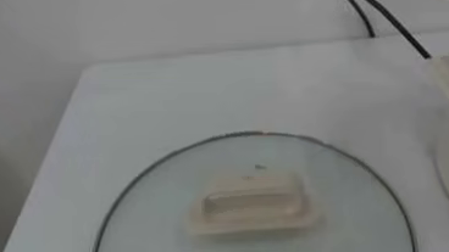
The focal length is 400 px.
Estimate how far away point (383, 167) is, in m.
0.419
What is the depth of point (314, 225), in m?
0.363
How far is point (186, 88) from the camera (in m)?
0.536
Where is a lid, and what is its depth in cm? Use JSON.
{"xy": [256, 178], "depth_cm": 33.5}
